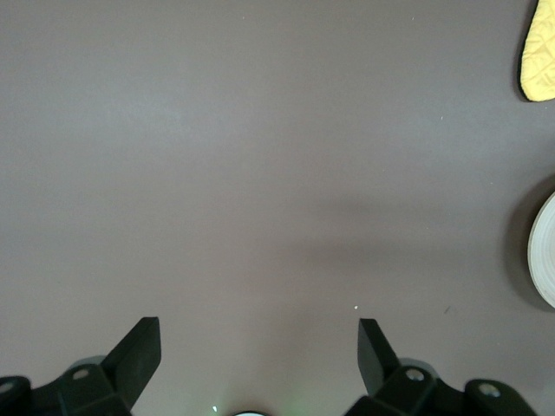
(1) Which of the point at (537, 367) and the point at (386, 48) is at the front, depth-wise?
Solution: the point at (386, 48)
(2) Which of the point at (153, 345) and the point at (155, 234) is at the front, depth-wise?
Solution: the point at (153, 345)
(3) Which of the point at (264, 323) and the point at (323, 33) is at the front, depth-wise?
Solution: the point at (323, 33)
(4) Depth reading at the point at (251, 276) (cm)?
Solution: 65.0cm
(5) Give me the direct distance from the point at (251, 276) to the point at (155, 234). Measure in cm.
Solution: 19.9cm
